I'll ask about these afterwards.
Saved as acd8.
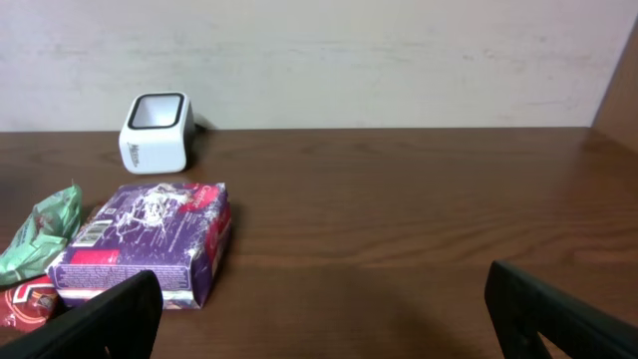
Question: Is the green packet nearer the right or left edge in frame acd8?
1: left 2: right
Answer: 1

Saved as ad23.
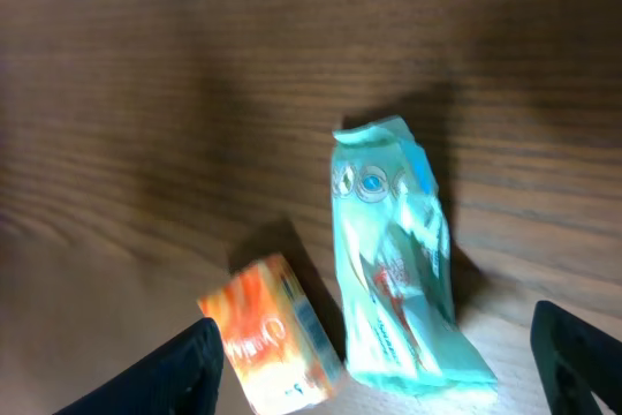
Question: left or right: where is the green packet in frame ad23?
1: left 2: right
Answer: 2

